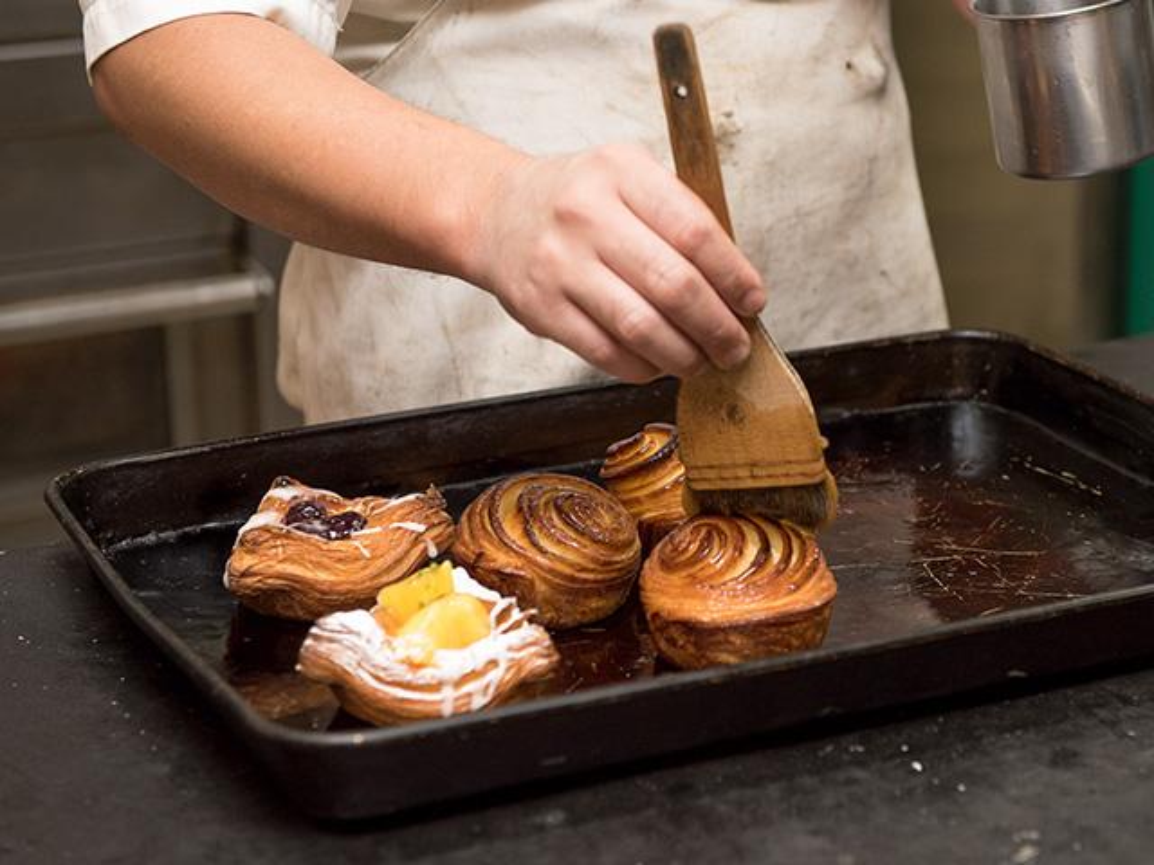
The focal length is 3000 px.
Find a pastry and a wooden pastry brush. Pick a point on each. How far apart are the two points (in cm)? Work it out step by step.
Pastry: at (426, 649), depth ≈ 122.2 cm
Wooden pastry brush: at (761, 391), depth ≈ 130.2 cm
Difference across the image ≈ 17.7 cm
Depth difference = 130.2 − 122.2 = 8.0 cm
Straight-line distance = √(difference across the image² + depth difference²) = √(17.7² + 8.0²) = 19.4 cm
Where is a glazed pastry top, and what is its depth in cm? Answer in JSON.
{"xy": [736, 572], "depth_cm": 129.8}
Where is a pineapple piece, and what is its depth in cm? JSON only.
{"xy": [446, 626], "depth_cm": 123.3}
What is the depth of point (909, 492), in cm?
147.8
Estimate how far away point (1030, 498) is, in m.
1.468
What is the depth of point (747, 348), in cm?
127.8
